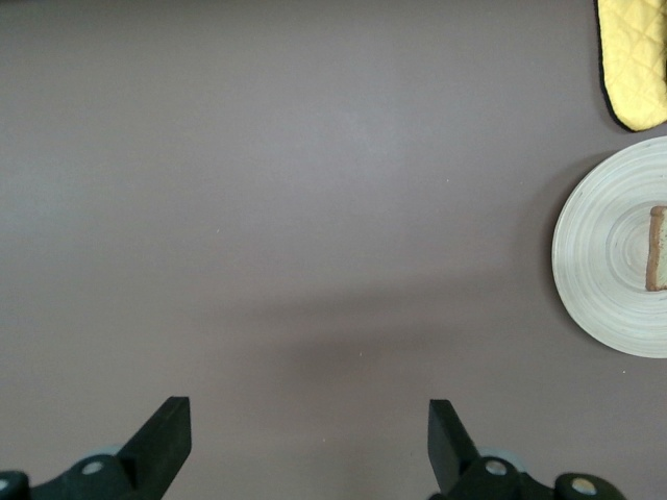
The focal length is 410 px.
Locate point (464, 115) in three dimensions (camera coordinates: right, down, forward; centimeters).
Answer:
(17.4, -19.1, 55.0)

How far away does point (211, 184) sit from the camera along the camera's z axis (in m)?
0.575

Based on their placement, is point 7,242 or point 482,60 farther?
point 7,242

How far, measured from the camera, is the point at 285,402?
0.608 meters

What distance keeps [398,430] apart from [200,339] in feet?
1.075

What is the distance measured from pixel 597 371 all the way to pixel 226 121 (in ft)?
2.111

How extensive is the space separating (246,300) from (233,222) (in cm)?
11.5

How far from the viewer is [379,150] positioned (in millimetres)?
560

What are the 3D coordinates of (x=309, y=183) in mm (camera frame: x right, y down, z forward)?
(-39, -99, 569)

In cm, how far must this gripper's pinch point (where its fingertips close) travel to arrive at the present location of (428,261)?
43.8

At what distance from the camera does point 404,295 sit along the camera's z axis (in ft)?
1.910

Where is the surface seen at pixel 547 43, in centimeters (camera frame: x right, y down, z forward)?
(28.2, -28.3, 53.5)

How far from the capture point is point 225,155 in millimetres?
569

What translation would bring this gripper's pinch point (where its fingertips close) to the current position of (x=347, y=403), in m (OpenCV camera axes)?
(0.027, 0.161, 0.440)

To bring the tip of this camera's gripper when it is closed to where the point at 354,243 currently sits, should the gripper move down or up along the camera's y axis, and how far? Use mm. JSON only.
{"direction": "up", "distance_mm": 78}

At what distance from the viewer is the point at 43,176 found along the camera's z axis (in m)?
0.583

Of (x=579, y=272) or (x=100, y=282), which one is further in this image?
(x=100, y=282)

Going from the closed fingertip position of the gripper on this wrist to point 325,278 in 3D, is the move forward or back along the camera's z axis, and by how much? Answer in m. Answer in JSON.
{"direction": "forward", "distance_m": 0.419}

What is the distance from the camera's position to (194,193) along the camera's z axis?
1.894 feet

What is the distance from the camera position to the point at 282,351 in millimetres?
599

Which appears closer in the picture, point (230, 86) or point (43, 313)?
point (230, 86)

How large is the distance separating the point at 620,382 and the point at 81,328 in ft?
2.643

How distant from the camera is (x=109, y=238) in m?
0.590

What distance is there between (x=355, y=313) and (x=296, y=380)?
5.39 inches

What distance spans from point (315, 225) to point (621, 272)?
0.434 metres
